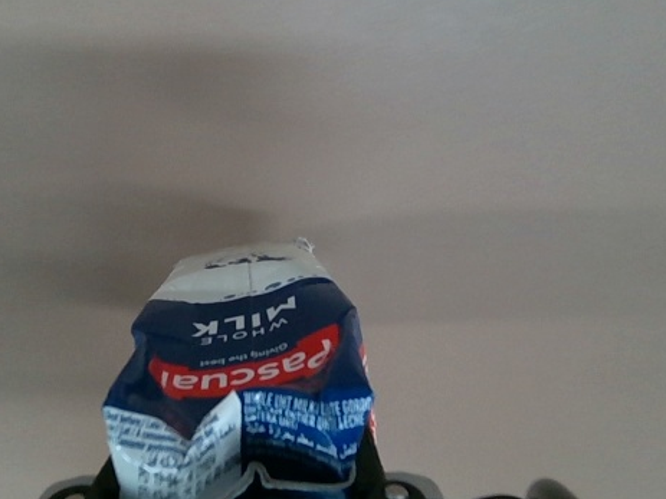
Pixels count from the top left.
### Find the depth of the carton @ <242, 388>.
11.3 cm

### Find the distance between the spot at <571, 258> and the camera.
40.2 cm

### Could you estimate how far the spot at <246, 317> is from the camera?
14.2 cm

### Find the depth of the spot at <295, 302>.
14.7 cm

### Is the spot at <489, 370> or is the spot at <350, 332> the farther one from the camera?
The spot at <489, 370>

